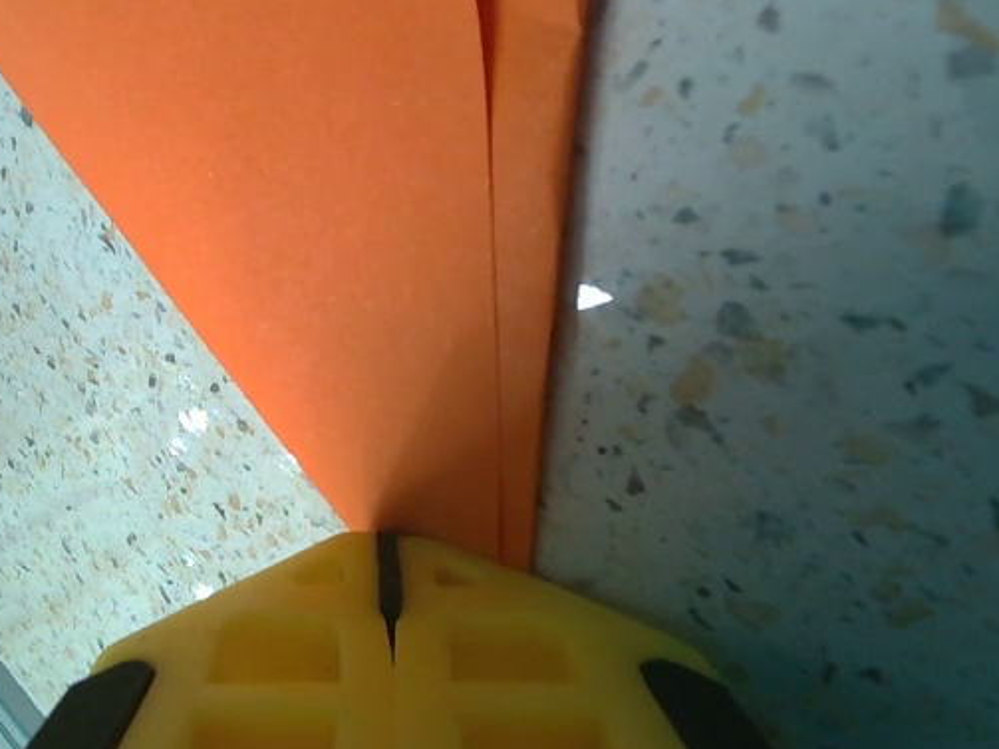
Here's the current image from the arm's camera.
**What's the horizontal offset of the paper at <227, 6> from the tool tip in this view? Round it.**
2 centimetres left

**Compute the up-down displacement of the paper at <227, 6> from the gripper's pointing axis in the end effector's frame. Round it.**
6 centimetres up

